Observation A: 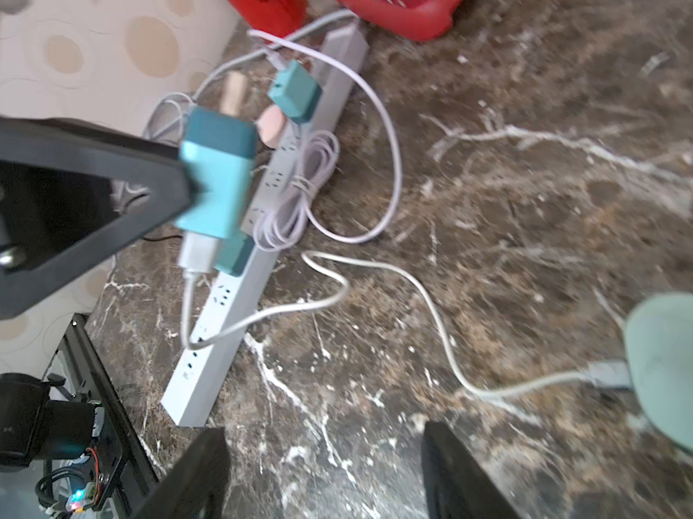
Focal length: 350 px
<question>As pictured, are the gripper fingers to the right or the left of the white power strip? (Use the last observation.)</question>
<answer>right</answer>
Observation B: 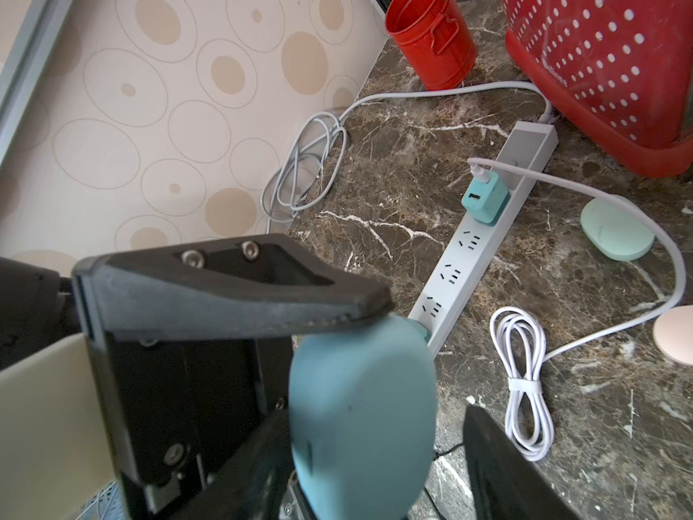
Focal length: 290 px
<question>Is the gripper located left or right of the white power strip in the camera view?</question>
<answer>left</answer>
